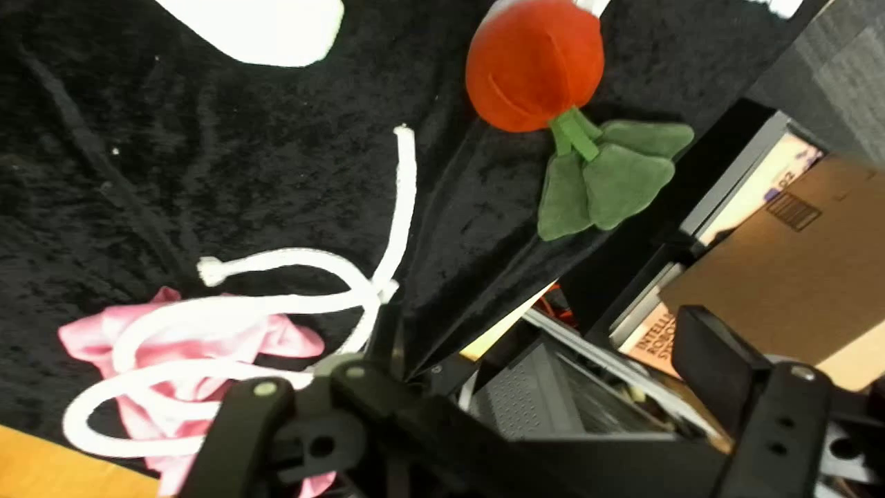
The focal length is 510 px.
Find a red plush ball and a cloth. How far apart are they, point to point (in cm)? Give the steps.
Red plush ball: pixel (536, 59), depth ≈ 27.4 cm
Cloth: pixel (268, 336), depth ≈ 39.0 cm
Gap across the image ≈ 25.0 cm
Depth gap = 39.0 - 27.4 = 11.6 cm
Straight-line distance = √(gap across the image² + depth gap²) = √(25.0² + 11.6²) = 27.6 cm
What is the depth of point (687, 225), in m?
0.835
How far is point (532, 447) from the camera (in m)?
0.092
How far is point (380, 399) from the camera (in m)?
0.105
